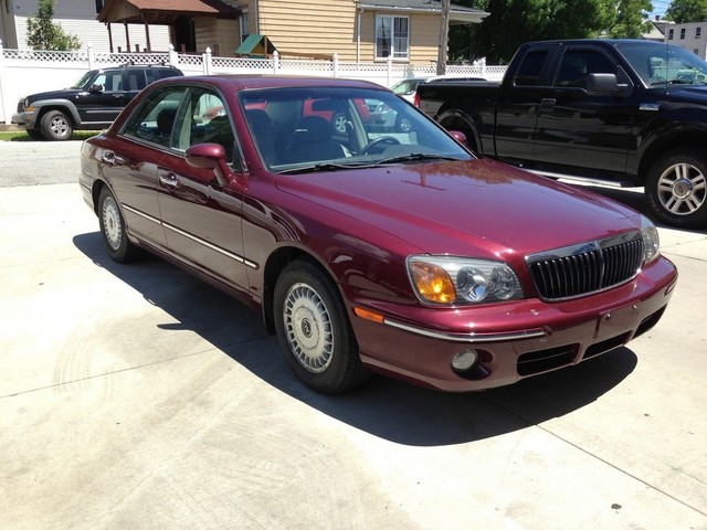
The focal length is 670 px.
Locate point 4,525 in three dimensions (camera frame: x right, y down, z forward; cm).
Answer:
(-139, 104, 269)

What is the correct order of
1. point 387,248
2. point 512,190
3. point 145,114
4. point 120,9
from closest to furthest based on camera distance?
point 387,248 < point 512,190 < point 145,114 < point 120,9

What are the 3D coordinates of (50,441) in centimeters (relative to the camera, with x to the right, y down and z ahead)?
(-147, 86, 328)

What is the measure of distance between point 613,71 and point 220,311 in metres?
5.53

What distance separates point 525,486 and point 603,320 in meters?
0.89

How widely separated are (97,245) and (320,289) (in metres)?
4.15

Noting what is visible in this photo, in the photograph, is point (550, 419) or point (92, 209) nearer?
point (550, 419)

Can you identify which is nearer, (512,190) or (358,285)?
(358,285)

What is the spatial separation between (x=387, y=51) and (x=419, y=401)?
1005 inches

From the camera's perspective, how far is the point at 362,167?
408 centimetres

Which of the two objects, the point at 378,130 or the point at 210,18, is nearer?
the point at 378,130

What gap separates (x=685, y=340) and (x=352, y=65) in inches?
815

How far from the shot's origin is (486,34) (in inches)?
1357

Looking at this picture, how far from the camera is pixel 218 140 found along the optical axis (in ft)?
14.4

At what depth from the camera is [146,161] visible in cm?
506

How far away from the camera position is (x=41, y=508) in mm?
2787

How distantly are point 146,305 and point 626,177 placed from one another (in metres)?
5.57

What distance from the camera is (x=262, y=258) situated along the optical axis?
151 inches

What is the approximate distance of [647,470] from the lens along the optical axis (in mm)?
2980

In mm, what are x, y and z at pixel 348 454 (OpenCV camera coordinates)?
(-23, 881, 3133)

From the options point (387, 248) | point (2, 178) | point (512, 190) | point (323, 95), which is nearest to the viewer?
point (387, 248)

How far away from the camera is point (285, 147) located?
4.13m

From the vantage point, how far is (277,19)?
2405 centimetres
